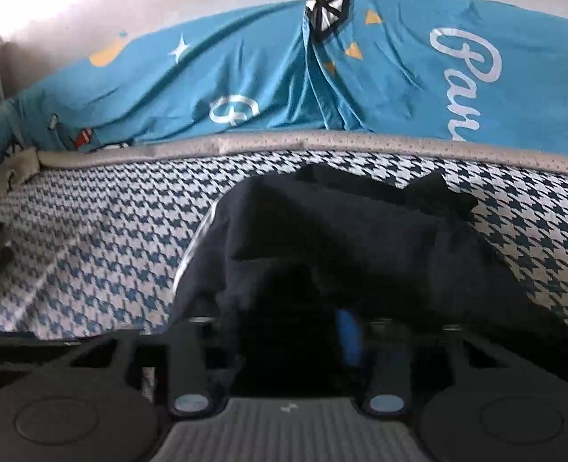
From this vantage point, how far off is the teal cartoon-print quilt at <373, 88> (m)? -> 0.329 m
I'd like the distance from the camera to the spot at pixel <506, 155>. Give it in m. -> 0.288 m
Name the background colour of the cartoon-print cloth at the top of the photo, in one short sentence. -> The cartoon-print cloth has a teal-blue background.
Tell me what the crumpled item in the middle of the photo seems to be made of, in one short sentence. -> It seems to be made of soft fabric.
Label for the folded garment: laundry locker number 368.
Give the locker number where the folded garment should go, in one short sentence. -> The folded garment should go in laundry locker number 368.
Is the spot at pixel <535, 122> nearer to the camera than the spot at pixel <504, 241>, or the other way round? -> The spot at pixel <504, 241>
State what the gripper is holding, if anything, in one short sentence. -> The gripper does not appear to be holding anything.
